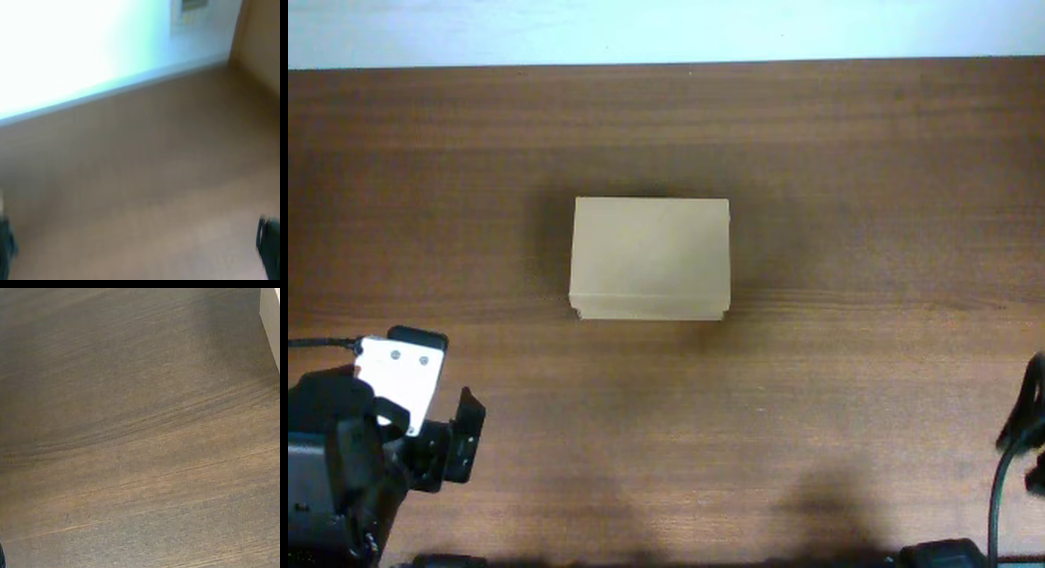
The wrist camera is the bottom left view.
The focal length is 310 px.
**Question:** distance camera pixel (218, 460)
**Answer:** 367 millimetres

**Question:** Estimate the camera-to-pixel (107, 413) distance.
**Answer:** 442 millimetres

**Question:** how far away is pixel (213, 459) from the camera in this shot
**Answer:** 369 millimetres

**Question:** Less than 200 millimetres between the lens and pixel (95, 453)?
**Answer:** No

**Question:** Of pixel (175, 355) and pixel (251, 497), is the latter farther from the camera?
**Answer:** No

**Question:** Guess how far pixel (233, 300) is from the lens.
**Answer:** 441 millimetres

